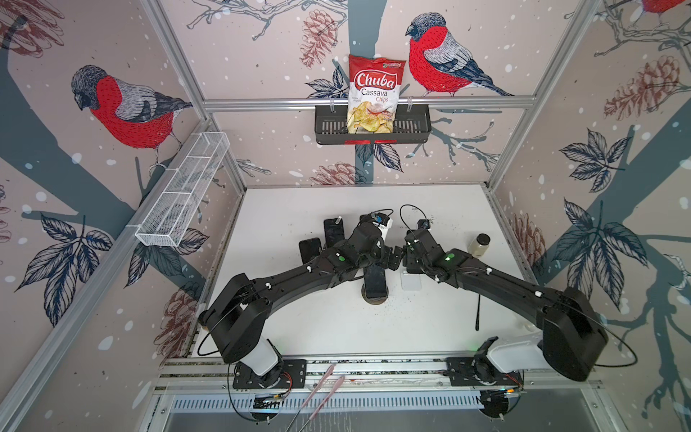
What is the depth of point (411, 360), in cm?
78.0
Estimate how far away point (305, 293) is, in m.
0.53
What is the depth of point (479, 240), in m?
0.92
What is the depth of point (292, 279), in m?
0.51
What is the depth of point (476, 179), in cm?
125.5
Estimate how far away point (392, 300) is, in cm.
88.6
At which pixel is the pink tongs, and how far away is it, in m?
(326, 378), 0.742 m
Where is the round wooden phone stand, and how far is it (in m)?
(375, 301), 0.876 m
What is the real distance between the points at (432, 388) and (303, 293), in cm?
49.8
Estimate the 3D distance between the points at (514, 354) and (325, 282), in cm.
43.5
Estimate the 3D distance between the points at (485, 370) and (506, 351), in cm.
10.0
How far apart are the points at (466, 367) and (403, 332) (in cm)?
19.3
